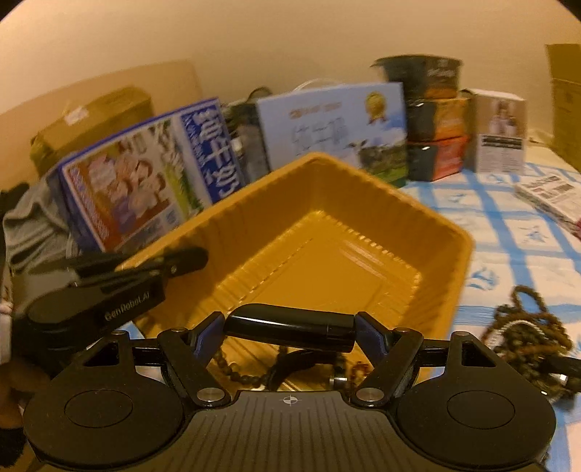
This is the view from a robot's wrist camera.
the spot at (458, 97) camera depth - 41.2 centimetres
shallower of the black cylinder @ (291, 327) and the spot at (459, 145) - The black cylinder @ (291, 327)
measured distance the spot at (194, 131) to the black cylinder @ (291, 327) - 32.9 centimetres
the spot at (133, 344) z-depth - 7.8 centimetres
estimated 3D distance, the spot at (459, 145) to the spot at (443, 427) - 58.7 centimetres
